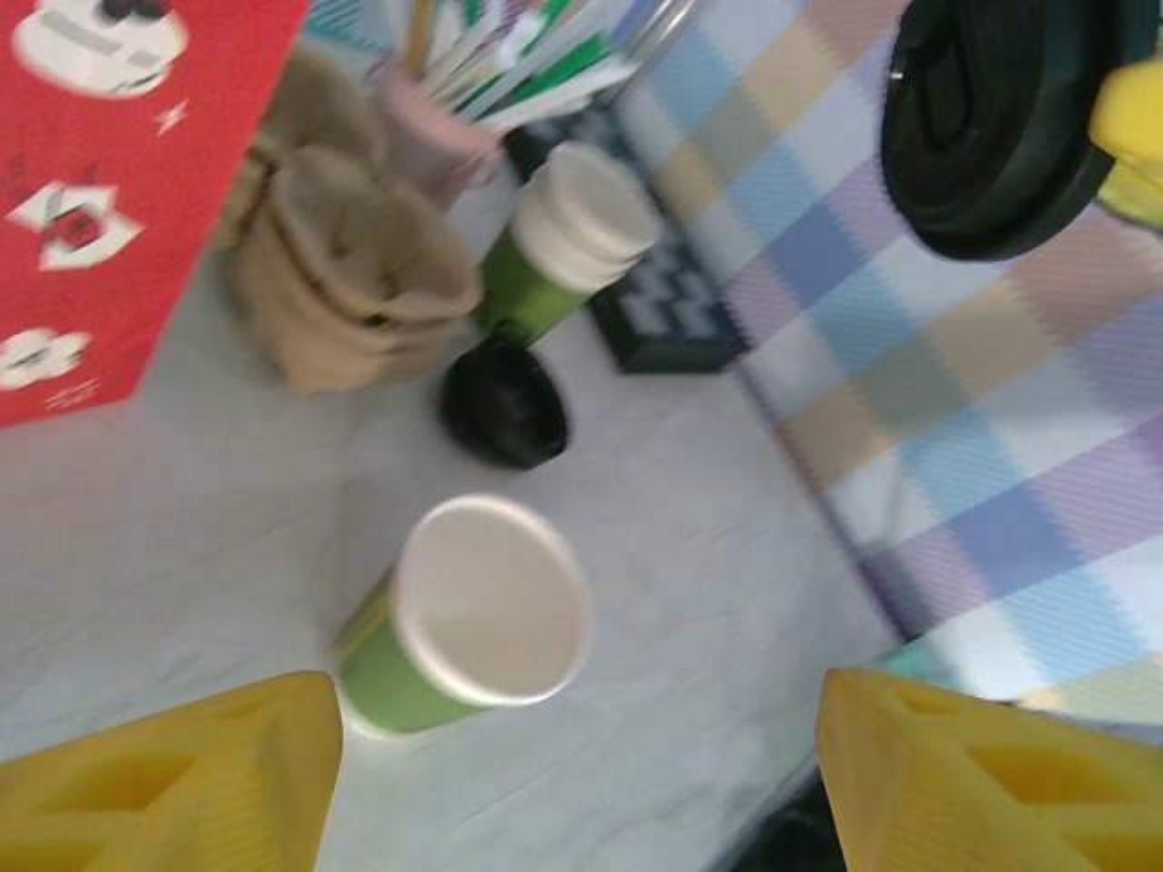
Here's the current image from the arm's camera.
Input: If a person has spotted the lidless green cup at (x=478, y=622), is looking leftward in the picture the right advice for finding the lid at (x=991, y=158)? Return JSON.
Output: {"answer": "no"}
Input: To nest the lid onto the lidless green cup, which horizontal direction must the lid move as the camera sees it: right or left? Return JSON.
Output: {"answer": "left"}
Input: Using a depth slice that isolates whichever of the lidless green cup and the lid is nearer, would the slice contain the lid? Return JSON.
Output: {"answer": "yes"}
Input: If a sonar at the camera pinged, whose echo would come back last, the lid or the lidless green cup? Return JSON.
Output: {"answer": "the lidless green cup"}
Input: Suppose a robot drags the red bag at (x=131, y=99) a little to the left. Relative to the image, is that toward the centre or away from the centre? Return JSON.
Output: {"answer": "away from the centre"}
